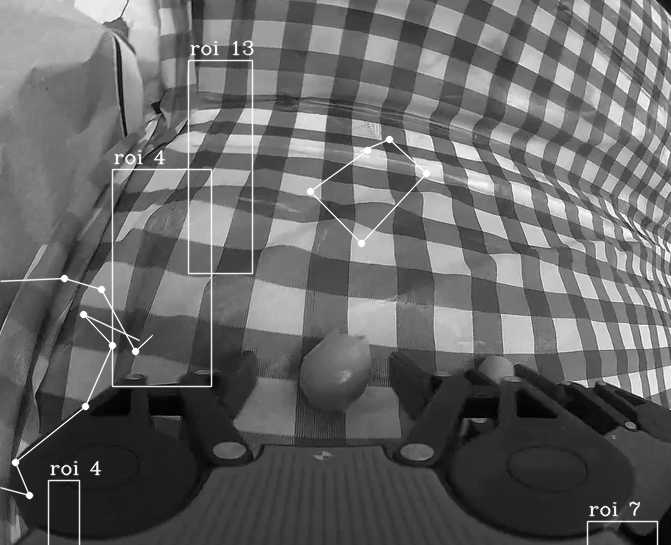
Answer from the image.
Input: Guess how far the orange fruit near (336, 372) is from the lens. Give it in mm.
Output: about 151 millimeters
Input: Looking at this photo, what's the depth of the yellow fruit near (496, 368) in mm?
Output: about 185 millimeters
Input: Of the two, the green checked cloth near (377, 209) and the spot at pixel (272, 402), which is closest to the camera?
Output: the spot at pixel (272, 402)
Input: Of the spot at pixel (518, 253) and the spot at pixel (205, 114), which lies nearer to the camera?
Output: the spot at pixel (518, 253)
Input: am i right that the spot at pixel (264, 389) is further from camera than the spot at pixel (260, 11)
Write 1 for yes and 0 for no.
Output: 0
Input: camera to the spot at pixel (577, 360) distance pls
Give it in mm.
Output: about 213 millimeters
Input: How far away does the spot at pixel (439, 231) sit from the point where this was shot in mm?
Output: about 260 millimeters
